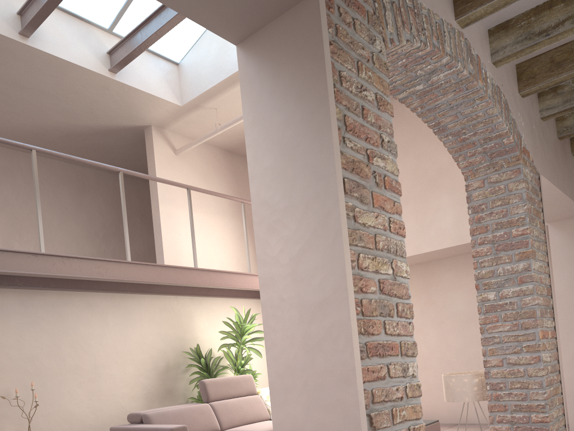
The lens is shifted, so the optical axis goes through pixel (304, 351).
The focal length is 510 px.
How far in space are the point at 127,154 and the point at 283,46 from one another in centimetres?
638

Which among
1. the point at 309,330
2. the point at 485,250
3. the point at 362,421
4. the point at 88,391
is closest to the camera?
the point at 362,421

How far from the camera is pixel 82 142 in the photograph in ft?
22.4

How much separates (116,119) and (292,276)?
226 inches

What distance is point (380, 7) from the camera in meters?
1.97

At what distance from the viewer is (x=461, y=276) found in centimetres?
674

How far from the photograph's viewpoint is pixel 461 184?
5986 mm

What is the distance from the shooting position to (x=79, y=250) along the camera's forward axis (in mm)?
7467

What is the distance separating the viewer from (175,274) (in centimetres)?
565

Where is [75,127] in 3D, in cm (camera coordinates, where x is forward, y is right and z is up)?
(643, -289, 283)

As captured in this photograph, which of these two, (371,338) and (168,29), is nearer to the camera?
(371,338)

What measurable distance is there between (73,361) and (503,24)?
4795mm

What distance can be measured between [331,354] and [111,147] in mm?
6702

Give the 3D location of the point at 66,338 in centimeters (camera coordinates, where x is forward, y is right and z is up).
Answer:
(536, -250, 13)

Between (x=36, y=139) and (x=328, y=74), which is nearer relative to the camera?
(x=328, y=74)

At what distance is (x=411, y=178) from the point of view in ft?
20.9

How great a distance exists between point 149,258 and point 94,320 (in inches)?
118

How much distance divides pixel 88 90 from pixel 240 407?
3.90 meters

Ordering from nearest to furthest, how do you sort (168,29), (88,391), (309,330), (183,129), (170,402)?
(309,330)
(168,29)
(88,391)
(170,402)
(183,129)

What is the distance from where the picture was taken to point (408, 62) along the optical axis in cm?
244

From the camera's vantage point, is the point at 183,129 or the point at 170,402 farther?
the point at 183,129

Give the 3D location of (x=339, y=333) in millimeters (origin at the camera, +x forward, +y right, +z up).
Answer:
(1649, 114, 58)

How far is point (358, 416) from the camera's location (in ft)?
5.31
